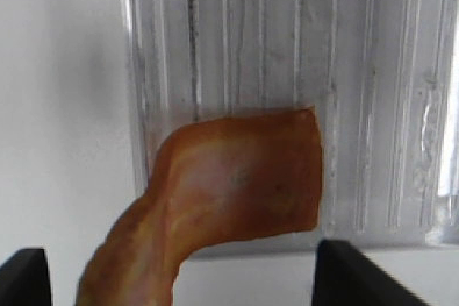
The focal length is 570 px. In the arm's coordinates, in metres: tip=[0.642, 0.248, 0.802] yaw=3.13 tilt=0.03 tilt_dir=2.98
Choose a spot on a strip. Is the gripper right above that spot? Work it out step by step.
Strip: at (209, 200)
Spot straight below the gripper: (172, 215)
Gap right in the image ≈ 0.013 m
Gap up in the image ≈ -0.014 m, ignoring height (the point only appears above the landing spot because of the viewpoint)
Image right, in the arm's axes = (cos(yaw), sin(yaw)) = (cos(3.13), sin(3.13)) = (-1.000, 0.012)
Image up, in the arm's axes = (-sin(yaw), cos(yaw)) = (-0.012, -1.000)
Move = gap right × image right + gap up × image up = 0.013 × (-1.000, 0.012) + (-0.014) × (-0.012, -1.000) = (-0.013, 0.014) m
Target = tip + move = (0.642, 0.248) + (-0.013, 0.014) = (0.629, 0.262) m
Length of the move = √((-0.013)² + 0.014²) = 0.019 m
Lined up (within 0.02 m)? 0.019 < 0.02, so yes
